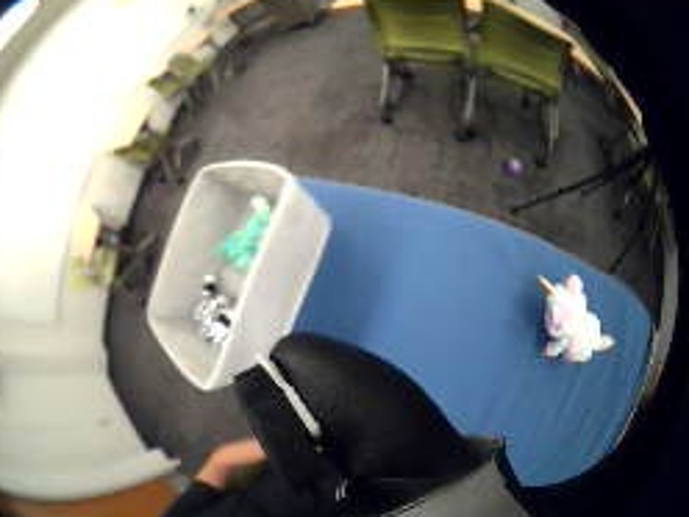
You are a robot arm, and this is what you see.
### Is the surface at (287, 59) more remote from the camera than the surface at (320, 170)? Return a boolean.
true

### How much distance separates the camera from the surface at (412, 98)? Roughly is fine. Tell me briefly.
4 feet.

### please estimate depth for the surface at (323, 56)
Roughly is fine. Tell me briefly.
Looks like 5 feet.

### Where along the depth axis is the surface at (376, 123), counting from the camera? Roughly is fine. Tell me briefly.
Around 4 feet.

